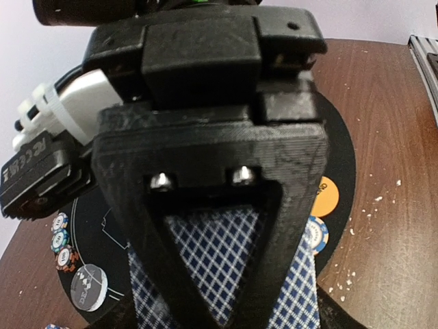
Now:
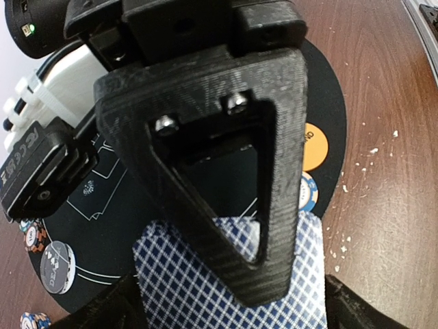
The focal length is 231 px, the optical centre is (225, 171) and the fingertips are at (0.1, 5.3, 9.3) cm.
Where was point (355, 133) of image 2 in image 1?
[363, 184]
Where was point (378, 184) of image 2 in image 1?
[381, 227]
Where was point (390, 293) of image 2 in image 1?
[389, 320]
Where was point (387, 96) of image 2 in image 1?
[392, 149]
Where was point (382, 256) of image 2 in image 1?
[382, 288]
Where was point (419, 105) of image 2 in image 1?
[422, 155]
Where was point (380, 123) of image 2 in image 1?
[385, 174]
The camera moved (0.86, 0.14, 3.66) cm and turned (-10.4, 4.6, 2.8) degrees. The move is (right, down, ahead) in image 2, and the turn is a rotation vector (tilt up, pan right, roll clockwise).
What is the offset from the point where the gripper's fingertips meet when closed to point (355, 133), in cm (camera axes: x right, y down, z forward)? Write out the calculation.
Match in image 1: (363, 184)
Lens distortion: too large to triangulate
Depth by eye ~ 18.2 cm
Right of the camera ~ 11.6 cm
Down from the camera ~ -3.3 cm
From the fingertips = (right, down, depth) - fingertips = (11.6, -3.3, 18.2) - (0.1, 5.3, 9.3) = (11.5, -8.6, 8.9) cm
Between the fingers? no
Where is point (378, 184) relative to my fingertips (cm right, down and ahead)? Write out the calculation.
Match in image 1: (381, 227)
Lens distortion: too large to triangulate
Depth by eye ~ 15.7 cm
Right of the camera ~ 12.3 cm
Down from the camera ~ 1.0 cm
From the fingertips = (right, down, depth) - fingertips = (12.3, 1.0, 15.7) - (0.1, 5.3, 9.3) = (12.2, -4.3, 6.4) cm
Between the fingers? no
